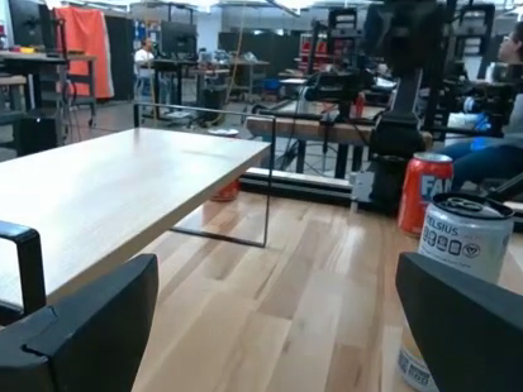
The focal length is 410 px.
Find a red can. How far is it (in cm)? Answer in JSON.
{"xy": [428, 173], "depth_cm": 60.1}
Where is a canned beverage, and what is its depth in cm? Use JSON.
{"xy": [467, 221], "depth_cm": 28.1}
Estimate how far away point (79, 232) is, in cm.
24.4
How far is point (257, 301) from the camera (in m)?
0.45
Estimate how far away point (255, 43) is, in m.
4.10
